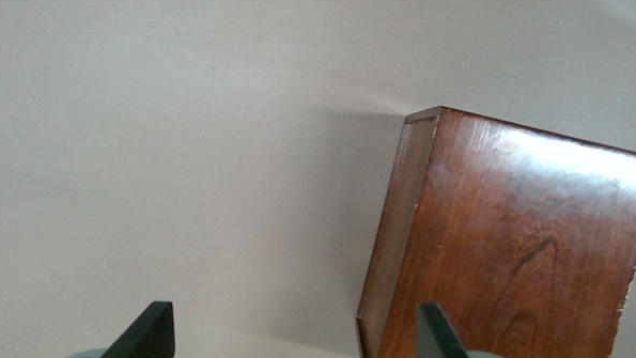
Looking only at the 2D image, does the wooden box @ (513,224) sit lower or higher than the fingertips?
higher
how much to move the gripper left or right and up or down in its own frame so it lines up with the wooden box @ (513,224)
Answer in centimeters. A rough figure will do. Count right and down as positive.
[22, 3]
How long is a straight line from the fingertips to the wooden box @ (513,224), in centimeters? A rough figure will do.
37
